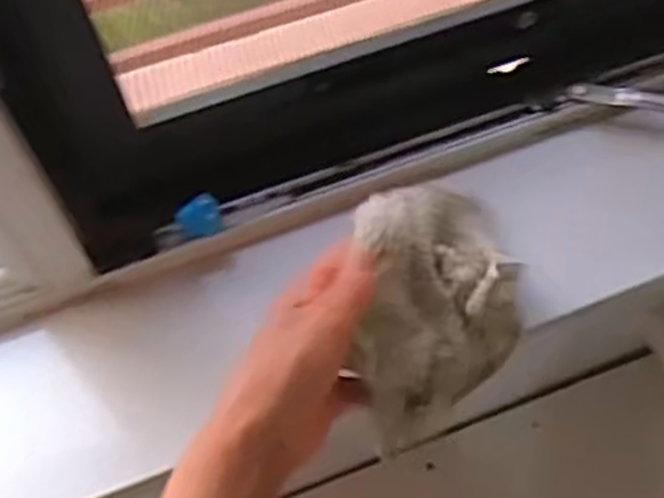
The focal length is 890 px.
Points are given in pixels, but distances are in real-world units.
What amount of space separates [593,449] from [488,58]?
31.6 cm

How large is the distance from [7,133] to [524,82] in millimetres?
365

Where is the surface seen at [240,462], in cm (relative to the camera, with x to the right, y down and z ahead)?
(-4.1, 9.6, 40.4)

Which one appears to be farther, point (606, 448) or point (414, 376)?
point (606, 448)

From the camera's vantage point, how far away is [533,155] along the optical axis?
34.91 inches

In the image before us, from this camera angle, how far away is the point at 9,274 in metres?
0.56

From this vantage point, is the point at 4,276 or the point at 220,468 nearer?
the point at 220,468

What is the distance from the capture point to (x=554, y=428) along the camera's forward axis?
72.3cm

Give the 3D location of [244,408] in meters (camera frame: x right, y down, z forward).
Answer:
(-0.040, 0.073, 0.409)

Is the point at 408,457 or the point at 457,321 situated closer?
the point at 457,321

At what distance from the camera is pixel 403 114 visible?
635mm

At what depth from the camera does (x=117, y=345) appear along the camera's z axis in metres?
0.68

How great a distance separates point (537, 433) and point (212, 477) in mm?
396

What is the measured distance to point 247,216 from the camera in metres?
0.59

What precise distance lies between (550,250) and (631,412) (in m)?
0.23

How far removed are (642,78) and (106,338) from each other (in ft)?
1.44

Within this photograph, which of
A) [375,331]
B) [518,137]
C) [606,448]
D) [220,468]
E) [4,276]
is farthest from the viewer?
[606,448]

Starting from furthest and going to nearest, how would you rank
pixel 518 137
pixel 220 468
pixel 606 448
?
1. pixel 606 448
2. pixel 518 137
3. pixel 220 468

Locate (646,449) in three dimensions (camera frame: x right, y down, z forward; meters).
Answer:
(0.246, 0.157, 0.684)

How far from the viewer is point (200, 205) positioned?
1.876 ft

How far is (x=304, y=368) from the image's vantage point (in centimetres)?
42.3

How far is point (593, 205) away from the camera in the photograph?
0.88 m

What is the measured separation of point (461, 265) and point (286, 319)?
0.14 meters
